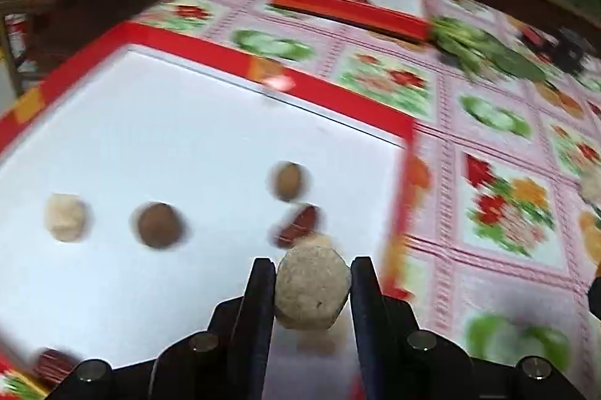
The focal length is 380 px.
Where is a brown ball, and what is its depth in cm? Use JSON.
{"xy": [159, 225], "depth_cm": 18.0}
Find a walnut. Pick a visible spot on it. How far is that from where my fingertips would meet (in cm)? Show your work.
Where the fingertips would meet: at (311, 269), depth ≈ 13.1 cm
Walnut: at (289, 180), depth ≈ 22.2 cm
Forward = object depth - fingertip depth = 22.2 - 13.1 = 9.1 cm
Right of the fingertips ≈ -1.3 cm
Down from the fingertips ≈ -2.9 cm
Distance = sqrt(forward^2 + right^2 + down^2) = sqrt(9.1^2 + (-1.3)^2 + (-2.9)^2) = 9.6 cm
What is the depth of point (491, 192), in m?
0.284
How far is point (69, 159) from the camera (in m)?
0.217
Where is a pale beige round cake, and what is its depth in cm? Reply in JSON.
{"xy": [314, 299], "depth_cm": 10.9}
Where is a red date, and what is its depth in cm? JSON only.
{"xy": [298, 225], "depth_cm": 20.7}
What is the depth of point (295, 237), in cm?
20.3
